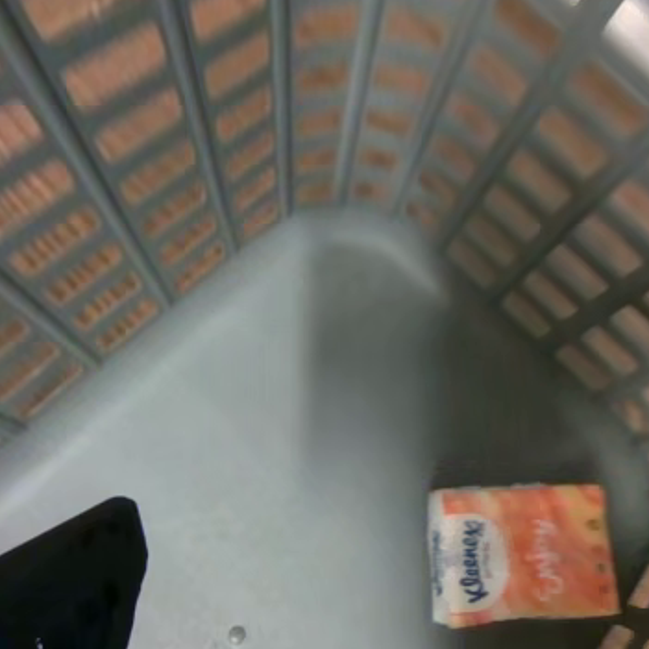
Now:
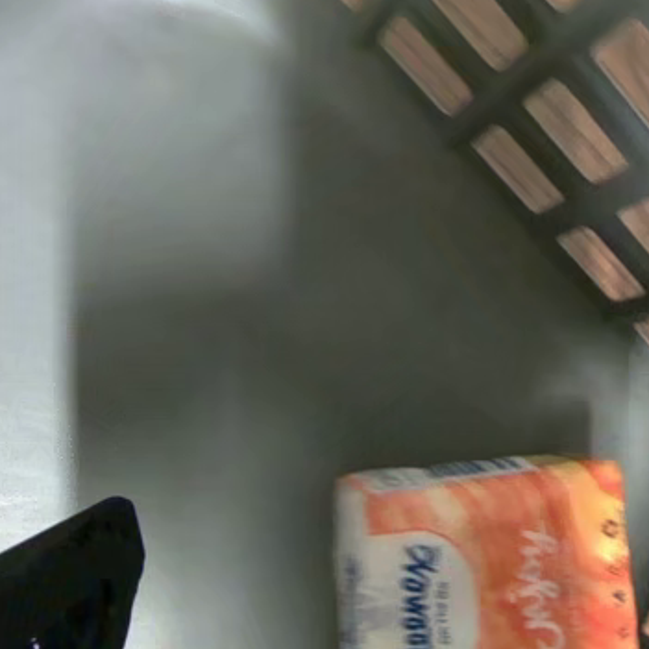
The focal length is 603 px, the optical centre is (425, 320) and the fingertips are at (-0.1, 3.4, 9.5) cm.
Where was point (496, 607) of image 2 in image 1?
[519, 561]
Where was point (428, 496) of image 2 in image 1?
[477, 495]
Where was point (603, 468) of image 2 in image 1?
[588, 488]
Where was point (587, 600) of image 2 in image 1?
[578, 565]
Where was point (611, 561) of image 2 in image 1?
[595, 544]
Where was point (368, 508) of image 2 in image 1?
[444, 501]
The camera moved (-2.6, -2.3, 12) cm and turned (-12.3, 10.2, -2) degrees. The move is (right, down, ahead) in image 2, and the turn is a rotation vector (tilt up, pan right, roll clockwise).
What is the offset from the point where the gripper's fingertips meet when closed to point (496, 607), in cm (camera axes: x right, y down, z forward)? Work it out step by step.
Same point in image 1: (519, 561)
Lens distortion: small
With the camera's turn undone = (519, 561) rotated by (12.3, -10.2, 2) degrees = (403, 420)
Shift in y = 420 - 607 = -187 px
Pixels from centre = 420 - 320 = 100 px
Depth = (focal length * move down - pixels from centre * move ahead) / shift = (603 * (-2.3) - 100 * 12) / (-187) = (-1386.9 - 1200) / (-187) = -2586.9 / (-187) = 13.8 cm
Right of the camera = (x - centre x) * depth / focal length = (496 - 425) * 13.8 / 603 = 1.6 cm
Down from the camera = (y - centre y) * depth / focal length = (607 - 320) * 13.8 / 603 = 6.6 cm
From the fingertips = (right, down, depth) - fingertips = (1.6, 6.6, 13.8) - (-0.1, 3.4, 9.5) = (1.7, 3.2, 4.3) cm
Between the fingers? no
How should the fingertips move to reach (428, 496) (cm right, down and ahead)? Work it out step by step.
Same point in image 1: (477, 495)
Lens distortion: small
With the camera's turn undone = (477, 495) rotated by (12.3, -10.2, 2) degrees = (365, 361)
Shift in y = 361 - 496 = -135 px
Pixels from centre = 361 - 320 = 41 px
Depth = (focal length * move down - pixels from centre * move ahead) / shift = (603 * (-2.3) - 41 * 12) / (-135) = (-1386.9 - 492) / (-135) = -1878.9 / (-135) = 13.9 cm
Right of the camera = (x - centre x) * depth / focal length = (428 - 425) * 13.9 / 603 = 0.1 cm
Down from the camera = (y - centre y) * depth / focal length = (496 - 320) * 13.9 / 603 = 4.1 cm
From the fingertips = (right, down, depth) - fingertips = (0.1, 4.1, 13.9) - (-0.1, 3.4, 9.5) = (0.2, 0.7, 4.4) cm
Between the fingers? no
